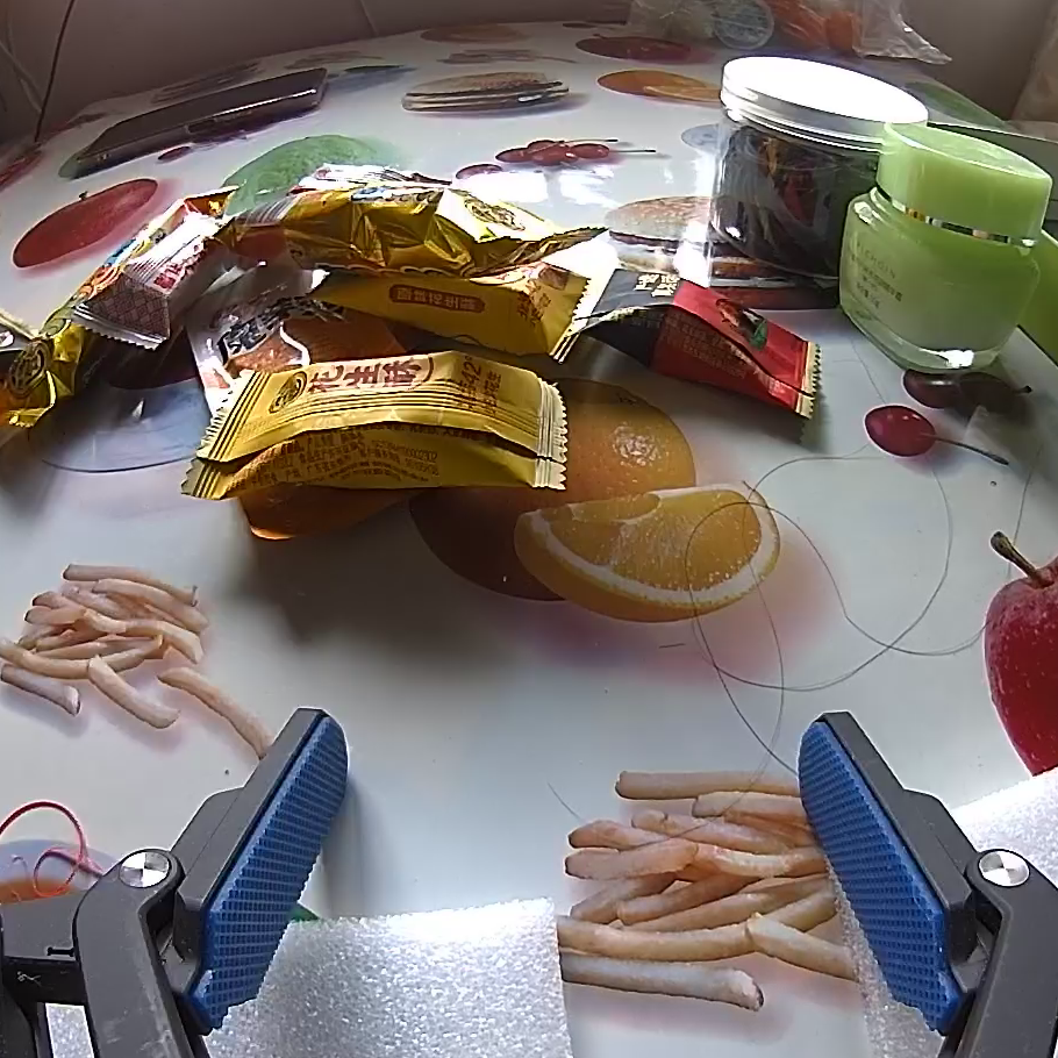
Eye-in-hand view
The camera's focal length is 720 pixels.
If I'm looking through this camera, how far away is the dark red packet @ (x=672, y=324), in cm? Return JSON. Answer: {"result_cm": 17.2}
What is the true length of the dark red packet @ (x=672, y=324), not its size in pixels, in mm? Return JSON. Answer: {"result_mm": 61}
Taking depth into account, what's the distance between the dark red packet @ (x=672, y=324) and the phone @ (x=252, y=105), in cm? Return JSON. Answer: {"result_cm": 33.3}
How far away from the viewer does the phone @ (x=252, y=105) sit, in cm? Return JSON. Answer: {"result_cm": 33.5}
